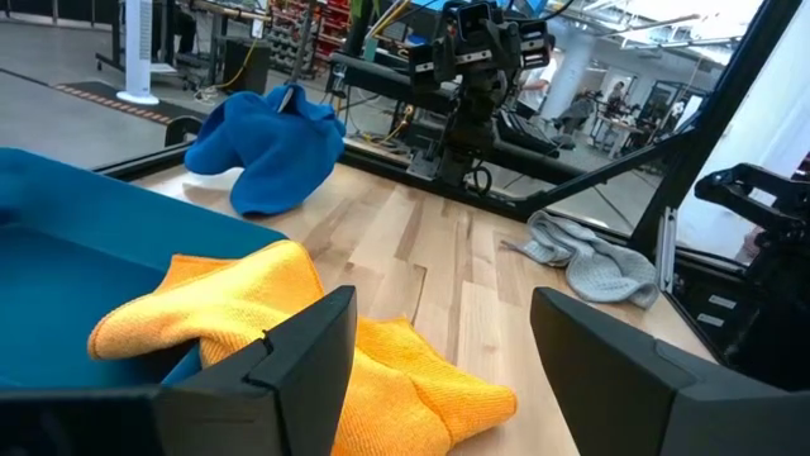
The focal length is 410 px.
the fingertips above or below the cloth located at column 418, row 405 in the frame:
above
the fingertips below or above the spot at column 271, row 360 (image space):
above
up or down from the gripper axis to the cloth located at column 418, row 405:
down
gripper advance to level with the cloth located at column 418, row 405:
12 cm
